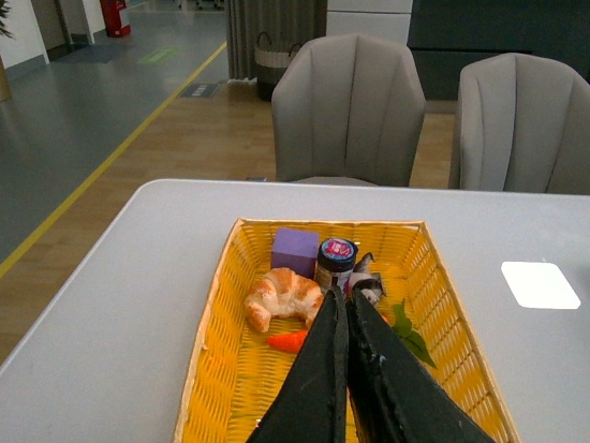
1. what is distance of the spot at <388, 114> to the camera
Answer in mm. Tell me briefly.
Depth: 1147 mm.
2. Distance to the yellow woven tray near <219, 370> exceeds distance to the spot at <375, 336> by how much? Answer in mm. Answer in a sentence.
The yellow woven tray near <219, 370> is farther by 360 mm.
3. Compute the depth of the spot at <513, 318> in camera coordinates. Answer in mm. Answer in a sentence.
The camera is 555 mm from the spot at <513, 318>.
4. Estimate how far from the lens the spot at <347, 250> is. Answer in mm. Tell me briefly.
Roughly 525 mm from the viewpoint.
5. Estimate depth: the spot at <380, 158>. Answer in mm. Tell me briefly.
1217 mm or so.
